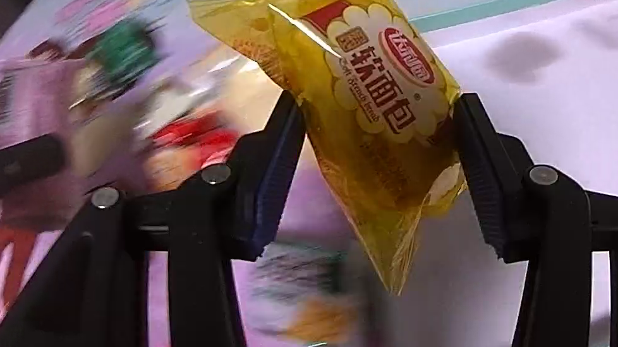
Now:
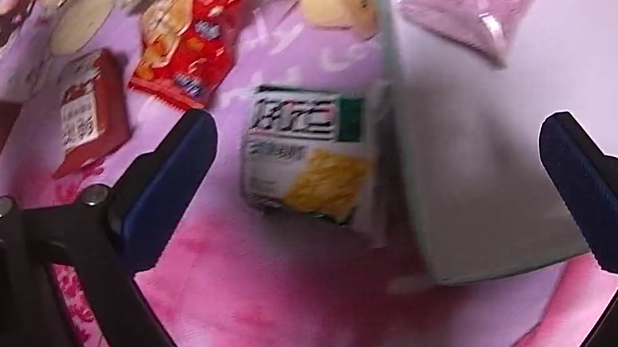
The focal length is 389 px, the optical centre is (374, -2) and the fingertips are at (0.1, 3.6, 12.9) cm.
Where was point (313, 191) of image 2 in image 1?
[308, 329]
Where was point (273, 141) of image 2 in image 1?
[274, 289]
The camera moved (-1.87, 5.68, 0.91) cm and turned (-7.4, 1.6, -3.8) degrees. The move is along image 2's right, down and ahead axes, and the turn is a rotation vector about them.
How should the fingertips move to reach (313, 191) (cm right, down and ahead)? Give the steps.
Match in image 1: (308, 329)
Lens distortion: too large to triangulate
Depth ≈ 13.7 cm
Right of the camera ≈ -2.4 cm
Down from the camera ≈ 7.5 cm
From the fingertips = (right, down, depth) - fingertips = (-2.4, 7.5, 13.7) - (0.1, 3.6, 12.9) = (-2.5, 3.9, 0.8) cm
Between the fingers? no
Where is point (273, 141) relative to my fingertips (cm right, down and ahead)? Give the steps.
Match in image 1: (274, 289)
Lens distortion: too large to triangulate
Depth ≈ 15.2 cm
Right of the camera ≈ -4.3 cm
Down from the camera ≈ 6.0 cm
From the fingertips = (right, down, depth) - fingertips = (-4.3, 6.0, 15.2) - (0.1, 3.6, 12.9) = (-4.4, 2.4, 2.3) cm
Between the fingers? no
